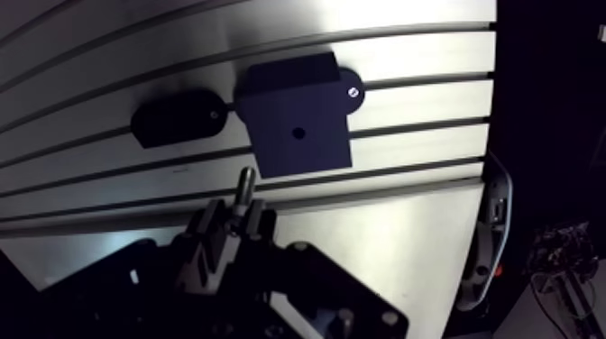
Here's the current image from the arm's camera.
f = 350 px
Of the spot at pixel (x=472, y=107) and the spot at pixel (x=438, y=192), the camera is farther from the spot at pixel (x=438, y=192).
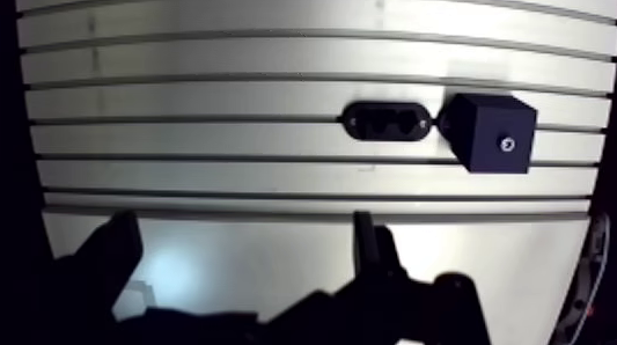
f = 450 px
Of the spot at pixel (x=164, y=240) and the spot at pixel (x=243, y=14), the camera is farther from the spot at pixel (x=164, y=240).
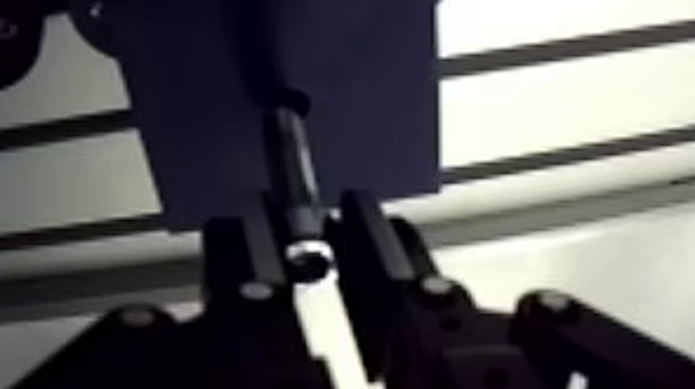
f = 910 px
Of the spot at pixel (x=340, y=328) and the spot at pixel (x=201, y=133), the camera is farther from the spot at pixel (x=340, y=328).
